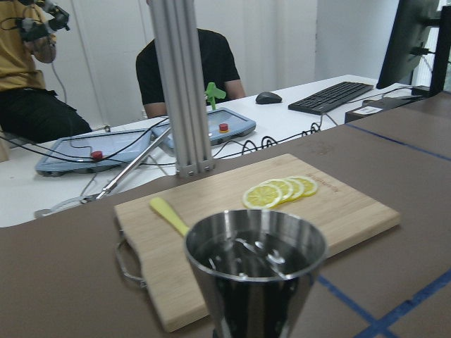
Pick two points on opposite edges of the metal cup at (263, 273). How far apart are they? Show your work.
True size ~ 3.9 cm
Edges: (194, 273), (317, 273)
Apparent size = 317 - 194 = 123 px
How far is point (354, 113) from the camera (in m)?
0.96
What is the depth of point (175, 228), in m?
0.43
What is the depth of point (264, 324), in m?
0.11
